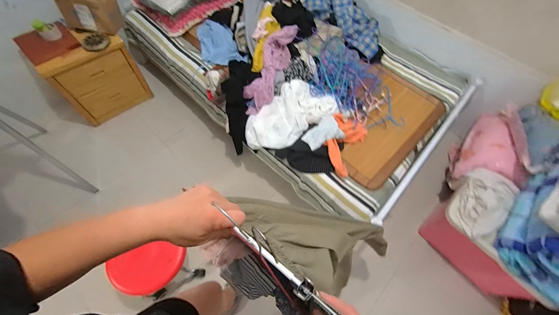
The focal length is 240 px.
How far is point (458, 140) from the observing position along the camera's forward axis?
175.5 centimetres

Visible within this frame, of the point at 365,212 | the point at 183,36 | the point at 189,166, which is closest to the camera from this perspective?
the point at 365,212

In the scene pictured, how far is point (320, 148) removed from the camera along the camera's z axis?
118.5cm

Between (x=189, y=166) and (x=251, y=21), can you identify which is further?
(x=189, y=166)

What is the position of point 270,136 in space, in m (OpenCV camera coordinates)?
(-0.047, -0.114, 1.271)

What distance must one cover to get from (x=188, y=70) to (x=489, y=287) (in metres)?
2.14

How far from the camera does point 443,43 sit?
1686 mm

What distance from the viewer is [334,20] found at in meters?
1.63

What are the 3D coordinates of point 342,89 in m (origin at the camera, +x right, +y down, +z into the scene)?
(0.361, -0.391, 1.371)

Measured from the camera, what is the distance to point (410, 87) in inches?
60.57

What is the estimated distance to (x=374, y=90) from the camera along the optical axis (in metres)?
1.46

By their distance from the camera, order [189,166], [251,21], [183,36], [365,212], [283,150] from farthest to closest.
1. [189,166]
2. [183,36]
3. [251,21]
4. [283,150]
5. [365,212]

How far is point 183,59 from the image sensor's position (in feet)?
4.89

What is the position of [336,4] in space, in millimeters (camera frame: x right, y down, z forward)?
(395, -1050, 1638)

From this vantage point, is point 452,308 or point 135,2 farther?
point 135,2

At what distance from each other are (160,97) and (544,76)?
244.8 centimetres

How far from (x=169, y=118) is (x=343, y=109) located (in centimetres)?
128.7

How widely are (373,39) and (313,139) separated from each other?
896mm

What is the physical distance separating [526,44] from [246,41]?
64.58 inches

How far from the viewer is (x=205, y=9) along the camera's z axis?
1638 millimetres

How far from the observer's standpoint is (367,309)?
1335 mm

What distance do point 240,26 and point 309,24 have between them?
41.4 cm
